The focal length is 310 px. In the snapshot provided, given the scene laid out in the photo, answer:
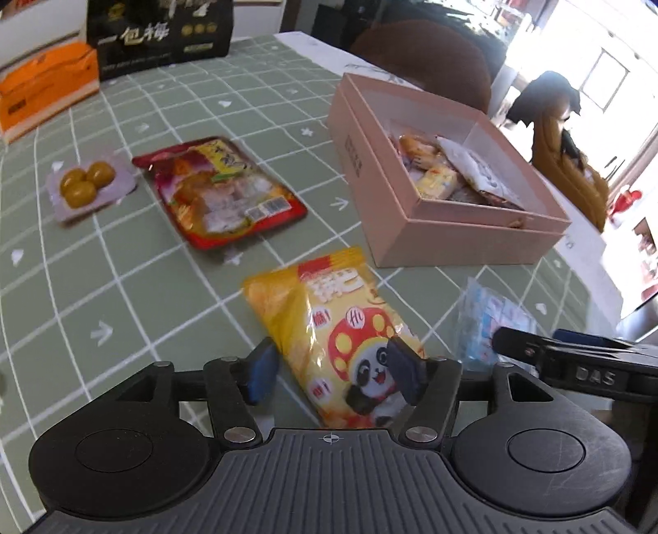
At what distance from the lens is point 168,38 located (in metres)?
0.32

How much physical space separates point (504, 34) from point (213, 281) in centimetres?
235.4

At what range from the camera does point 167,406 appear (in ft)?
0.22

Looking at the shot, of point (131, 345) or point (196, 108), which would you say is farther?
point (196, 108)

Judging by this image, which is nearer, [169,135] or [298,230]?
[298,230]

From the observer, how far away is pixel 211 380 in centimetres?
8.3

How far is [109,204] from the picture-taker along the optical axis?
0.19 meters

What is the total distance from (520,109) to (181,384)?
236.8 cm

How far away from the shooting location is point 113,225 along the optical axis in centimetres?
18.2

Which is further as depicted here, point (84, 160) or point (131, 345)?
point (84, 160)

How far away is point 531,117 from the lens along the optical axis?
158.3cm

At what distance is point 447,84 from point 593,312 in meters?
0.85

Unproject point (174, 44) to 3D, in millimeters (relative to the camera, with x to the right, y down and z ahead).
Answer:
(-238, -348, 333)

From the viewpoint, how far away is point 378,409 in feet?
0.42

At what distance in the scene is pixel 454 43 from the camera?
2.535 feet

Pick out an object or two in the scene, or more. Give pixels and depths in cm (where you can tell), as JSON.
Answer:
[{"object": "orange box", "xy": [45, 90]}, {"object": "red snack pack", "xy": [222, 192], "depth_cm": 20.4}, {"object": "pink box", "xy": [411, 229], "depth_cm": 18.8}, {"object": "yellow panda snack bag", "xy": [333, 328], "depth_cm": 13.5}]

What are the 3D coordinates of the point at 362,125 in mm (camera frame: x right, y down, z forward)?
(27, -120, 234)

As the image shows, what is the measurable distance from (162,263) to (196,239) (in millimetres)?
29
